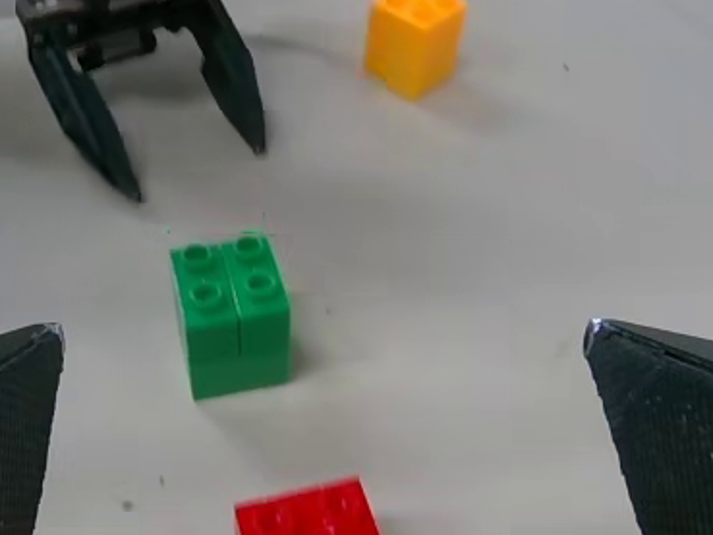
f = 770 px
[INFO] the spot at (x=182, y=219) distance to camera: 0.272 m
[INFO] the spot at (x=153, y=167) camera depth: 0.290 m
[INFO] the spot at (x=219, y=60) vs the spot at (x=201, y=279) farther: the spot at (x=219, y=60)
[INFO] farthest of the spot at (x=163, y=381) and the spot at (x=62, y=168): the spot at (x=62, y=168)
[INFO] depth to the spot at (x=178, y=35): 0.349 m
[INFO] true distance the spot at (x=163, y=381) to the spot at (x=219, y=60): 0.139 m
